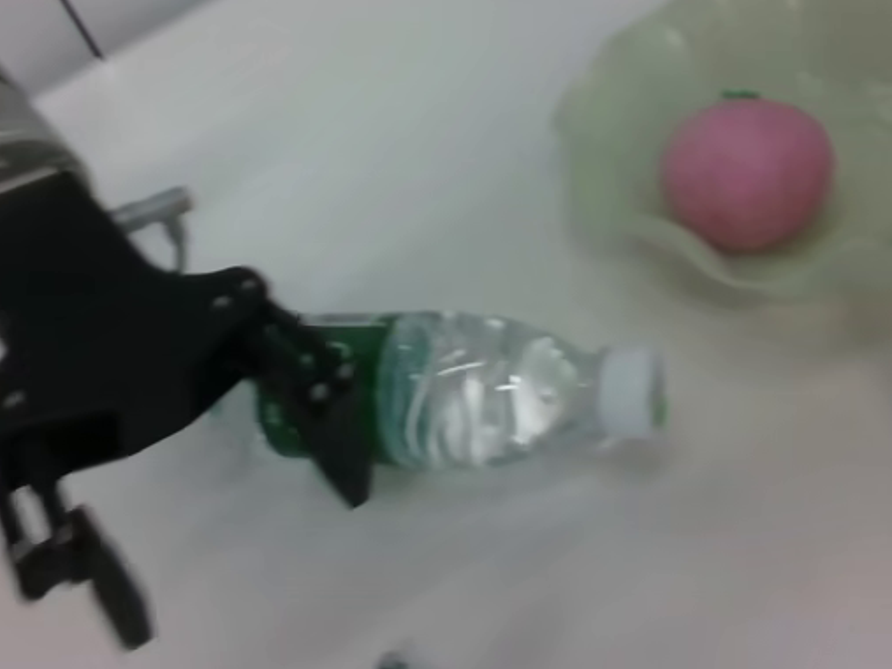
Query: Which way, leftward or rightward in the camera's view, must the white cap near 630,402 be slid to knock into the bottle near 467,389?
A) leftward B) rightward
Result: A)
Query: A list of the two items meant to run from left to right was accidentally written right to left. Which item heads that mistaken list, the white cap near 630,402 or the bottle near 467,389?
A) the bottle B) the white cap
Result: B)
